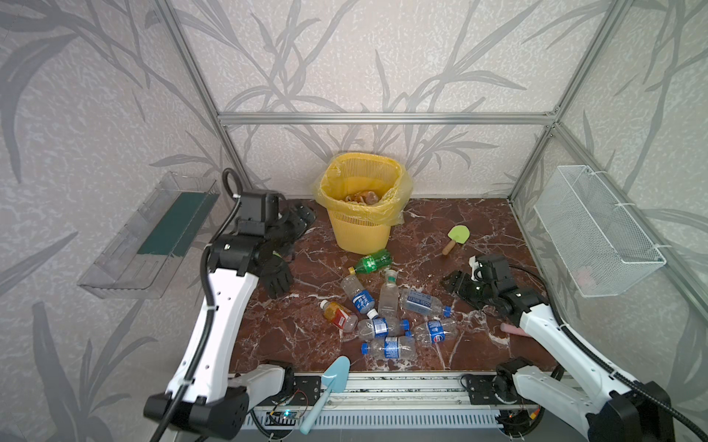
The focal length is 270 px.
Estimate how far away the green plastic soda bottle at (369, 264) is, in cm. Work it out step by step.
Edge pixels: (347, 272), (391, 255)
True size ≈ 16.9 cm
Apparent size = √((391 - 347)² + (272 - 255)²) = 47 px
Depth = focal length × true size / apparent size = 270 × 16.9 / 47 = 97.1 cm
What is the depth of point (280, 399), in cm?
68.4
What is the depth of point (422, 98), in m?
0.942
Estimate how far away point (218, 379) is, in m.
0.384
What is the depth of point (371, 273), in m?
0.977
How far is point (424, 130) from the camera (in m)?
1.043
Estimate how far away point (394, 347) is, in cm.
77.3
